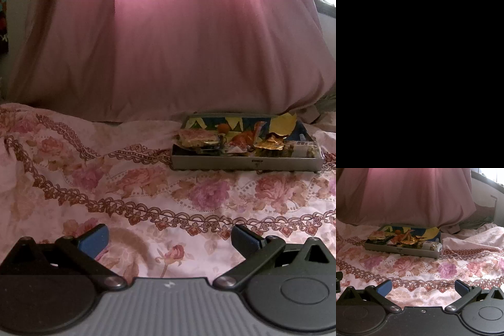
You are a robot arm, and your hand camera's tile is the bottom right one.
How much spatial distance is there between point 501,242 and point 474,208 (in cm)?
31.0

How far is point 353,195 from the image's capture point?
0.625 metres

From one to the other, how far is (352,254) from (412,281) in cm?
32.0

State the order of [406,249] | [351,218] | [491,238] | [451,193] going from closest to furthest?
[406,249]
[491,238]
[451,193]
[351,218]

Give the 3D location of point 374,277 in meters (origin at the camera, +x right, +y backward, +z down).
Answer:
(-0.153, -0.292, 0.086)

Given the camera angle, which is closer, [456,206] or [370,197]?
[456,206]

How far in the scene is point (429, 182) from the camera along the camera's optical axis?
1.637ft

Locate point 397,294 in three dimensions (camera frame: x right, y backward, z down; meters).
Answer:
(-0.064, -0.245, 0.117)

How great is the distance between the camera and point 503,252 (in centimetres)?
40.3

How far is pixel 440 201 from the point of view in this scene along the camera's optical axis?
572 millimetres

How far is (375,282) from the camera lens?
272mm

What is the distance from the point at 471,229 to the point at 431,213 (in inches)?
13.63

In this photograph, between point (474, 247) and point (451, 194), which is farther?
point (451, 194)

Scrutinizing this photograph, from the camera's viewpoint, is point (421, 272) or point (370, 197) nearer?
point (421, 272)

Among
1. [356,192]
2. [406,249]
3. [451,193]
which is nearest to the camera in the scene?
[406,249]

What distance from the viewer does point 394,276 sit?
31.4cm

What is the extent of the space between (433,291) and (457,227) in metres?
0.569

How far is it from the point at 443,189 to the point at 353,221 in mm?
809

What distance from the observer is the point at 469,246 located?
430 millimetres

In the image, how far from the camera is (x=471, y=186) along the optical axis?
52.4 centimetres

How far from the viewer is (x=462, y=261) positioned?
39.9 cm

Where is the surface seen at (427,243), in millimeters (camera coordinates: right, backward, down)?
(31, -401, -34)

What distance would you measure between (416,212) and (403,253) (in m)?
0.399
